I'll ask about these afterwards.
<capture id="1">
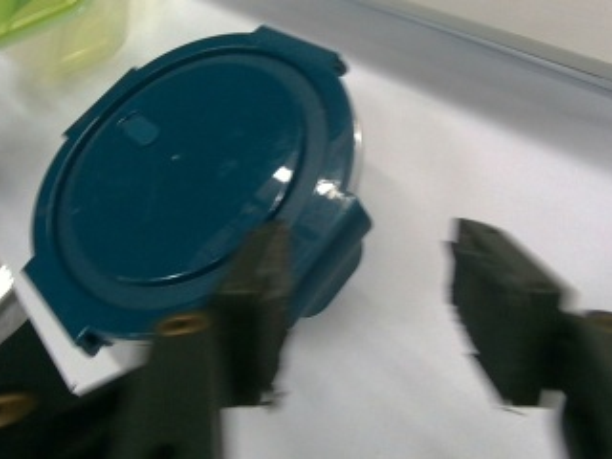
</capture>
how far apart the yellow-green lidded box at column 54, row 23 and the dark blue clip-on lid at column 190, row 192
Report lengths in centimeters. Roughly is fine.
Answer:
about 25 centimetres
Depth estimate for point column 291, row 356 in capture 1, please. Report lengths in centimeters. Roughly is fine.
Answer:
about 20 centimetres
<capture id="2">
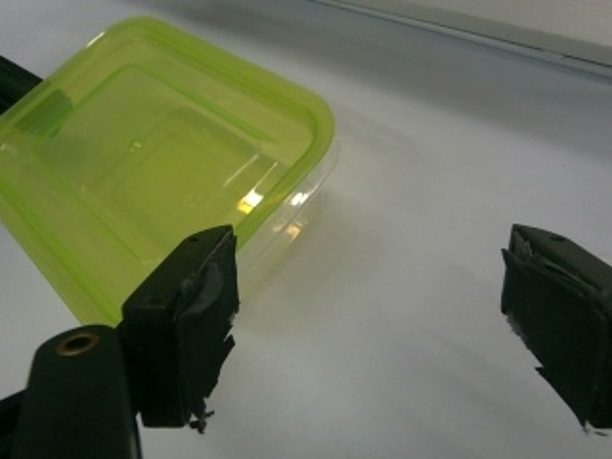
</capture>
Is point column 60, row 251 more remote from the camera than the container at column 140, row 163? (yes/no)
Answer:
no
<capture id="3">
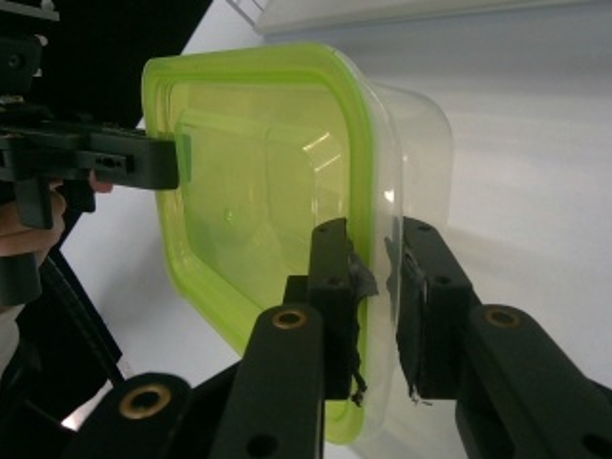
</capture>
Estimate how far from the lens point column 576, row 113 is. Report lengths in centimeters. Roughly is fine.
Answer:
about 16 centimetres
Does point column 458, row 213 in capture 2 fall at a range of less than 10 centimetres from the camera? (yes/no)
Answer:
no
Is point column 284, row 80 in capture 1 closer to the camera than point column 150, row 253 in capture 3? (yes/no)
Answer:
yes
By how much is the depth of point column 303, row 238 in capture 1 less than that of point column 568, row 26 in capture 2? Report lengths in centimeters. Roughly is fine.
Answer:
4 centimetres
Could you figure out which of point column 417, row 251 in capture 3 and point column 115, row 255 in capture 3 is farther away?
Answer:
point column 115, row 255 in capture 3
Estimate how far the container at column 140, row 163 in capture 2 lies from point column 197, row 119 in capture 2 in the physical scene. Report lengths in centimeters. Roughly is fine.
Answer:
about 4 centimetres
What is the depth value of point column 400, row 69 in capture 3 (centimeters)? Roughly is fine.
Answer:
about 25 centimetres
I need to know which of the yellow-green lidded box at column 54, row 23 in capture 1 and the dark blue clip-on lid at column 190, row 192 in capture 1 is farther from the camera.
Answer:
the yellow-green lidded box
